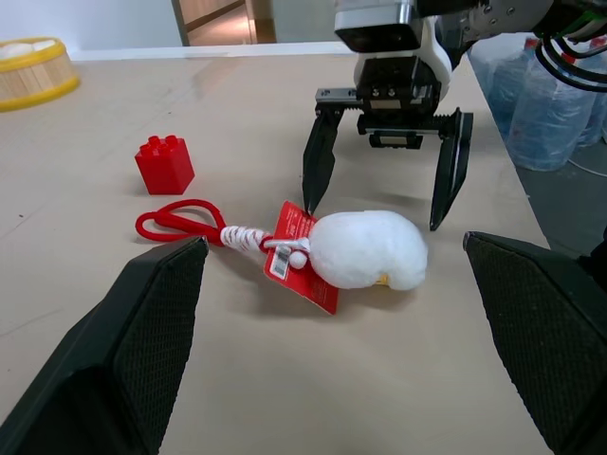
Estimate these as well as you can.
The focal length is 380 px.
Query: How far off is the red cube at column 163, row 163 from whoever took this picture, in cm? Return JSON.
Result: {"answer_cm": 29.3}
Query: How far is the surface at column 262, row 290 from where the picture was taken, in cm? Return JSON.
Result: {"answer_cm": 22.5}
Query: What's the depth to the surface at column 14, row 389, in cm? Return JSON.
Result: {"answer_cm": 19.0}
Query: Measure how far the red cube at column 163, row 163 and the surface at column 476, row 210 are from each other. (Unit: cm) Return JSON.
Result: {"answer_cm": 23.8}
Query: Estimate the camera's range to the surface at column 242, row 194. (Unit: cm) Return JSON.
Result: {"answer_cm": 31.0}
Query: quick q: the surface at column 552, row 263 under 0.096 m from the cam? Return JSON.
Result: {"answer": true}
